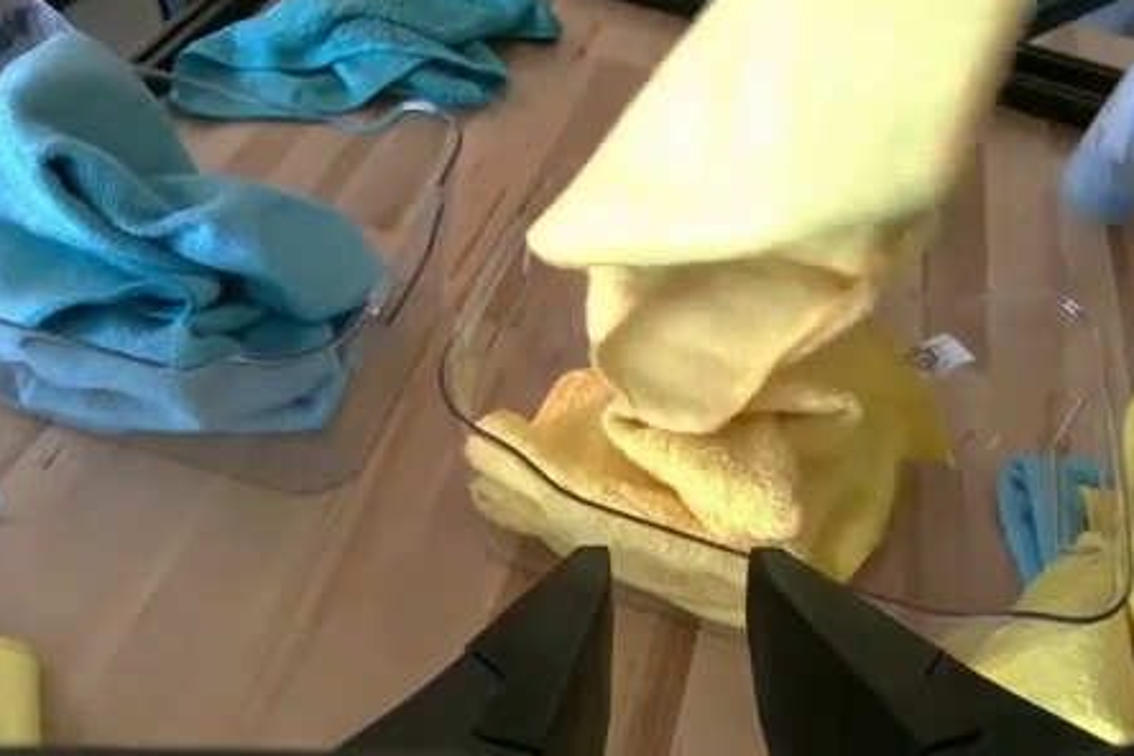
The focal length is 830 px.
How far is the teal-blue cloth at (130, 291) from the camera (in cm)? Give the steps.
Real span ≈ 12.8 cm
Endpoints: (45, 413), (211, 177)
Apparent span = √((211 - 45)² + (413 - 177)²) = 289 px
Depth = focal length · real span / apparent span = 830 · 12.8 / 289 = 36.8 cm
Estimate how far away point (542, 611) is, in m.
0.083
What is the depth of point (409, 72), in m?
0.546
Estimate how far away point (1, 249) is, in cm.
34.0
